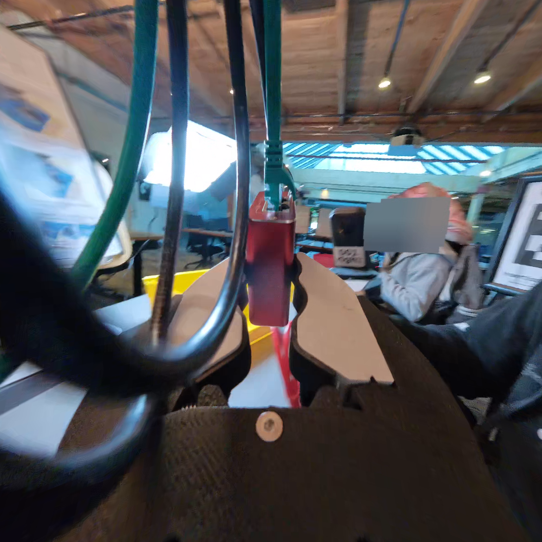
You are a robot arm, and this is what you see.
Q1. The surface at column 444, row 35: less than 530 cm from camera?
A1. Yes

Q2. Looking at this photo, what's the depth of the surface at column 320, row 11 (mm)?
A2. Depth: 2638 mm.

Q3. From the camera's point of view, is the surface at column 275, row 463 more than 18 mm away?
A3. Yes

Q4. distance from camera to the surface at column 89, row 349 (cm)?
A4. I'd say 4.5 cm.

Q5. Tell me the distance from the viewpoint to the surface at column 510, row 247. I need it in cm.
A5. That's 59.9 cm.

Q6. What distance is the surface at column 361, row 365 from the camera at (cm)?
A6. Roughly 6.7 cm.

